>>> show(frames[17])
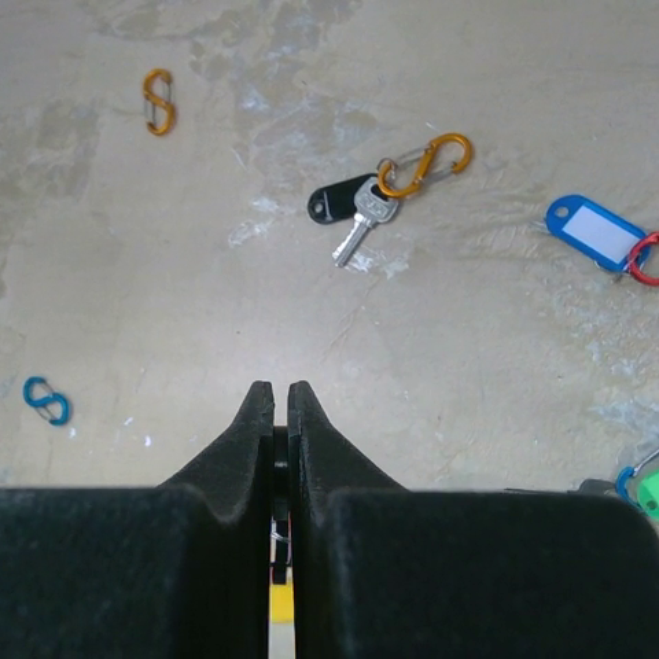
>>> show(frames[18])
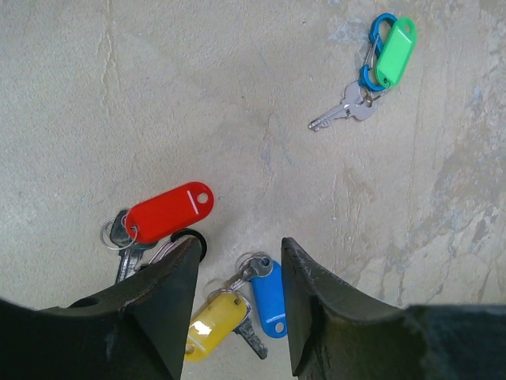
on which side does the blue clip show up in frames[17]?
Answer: left
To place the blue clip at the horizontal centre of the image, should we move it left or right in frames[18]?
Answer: left
